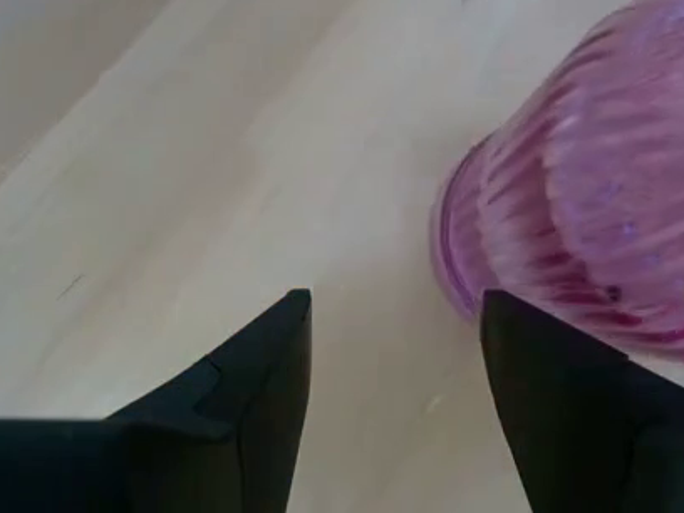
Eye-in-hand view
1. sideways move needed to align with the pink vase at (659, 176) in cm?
Right by 3.5cm
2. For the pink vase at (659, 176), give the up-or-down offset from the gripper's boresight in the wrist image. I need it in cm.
Up by 3.4cm
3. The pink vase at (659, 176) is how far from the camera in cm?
About 7.7cm
